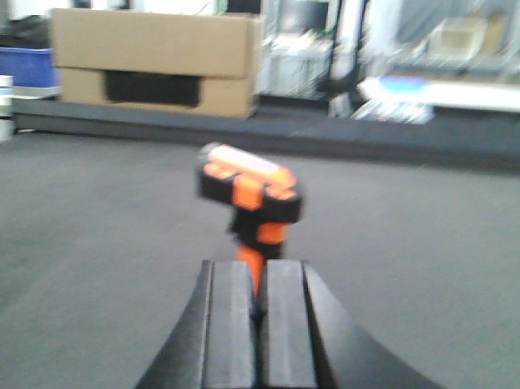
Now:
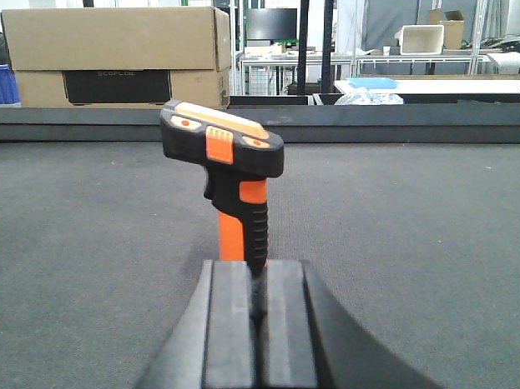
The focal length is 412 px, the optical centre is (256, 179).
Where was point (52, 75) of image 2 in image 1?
[92, 72]
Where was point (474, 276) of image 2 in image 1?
[465, 321]
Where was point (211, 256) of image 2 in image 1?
hidden
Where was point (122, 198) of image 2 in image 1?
[149, 205]
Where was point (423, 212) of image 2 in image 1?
[428, 247]
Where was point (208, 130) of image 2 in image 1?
[236, 180]
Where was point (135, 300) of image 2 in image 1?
[158, 313]
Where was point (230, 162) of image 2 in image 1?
[254, 209]
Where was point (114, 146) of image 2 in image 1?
[144, 145]
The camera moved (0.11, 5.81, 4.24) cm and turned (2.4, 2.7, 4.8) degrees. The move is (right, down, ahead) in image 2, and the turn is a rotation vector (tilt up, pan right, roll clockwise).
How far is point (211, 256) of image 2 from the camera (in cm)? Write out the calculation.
In image 1: hidden, so can't triangulate
Depth ≈ 47.0 cm
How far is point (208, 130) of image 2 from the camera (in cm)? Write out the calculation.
In image 1: (236, 180)
Lens distortion: small
With the camera's turn undone = (236, 180) rotated by (-2.4, -2.7, -4.8) degrees = (217, 200)
Disparity in y = 200 − 130 = 70 px
Pixels from centre = 200 − 179 = 21 px
Depth = (focal length × move down − pixels from centre × move ahead) / disparity = (412 × 5.81 − 21 × 4.24) / 70 = (2393.72 − 89.04) / 70 = 2304.68 / 70 = 32.9 cm
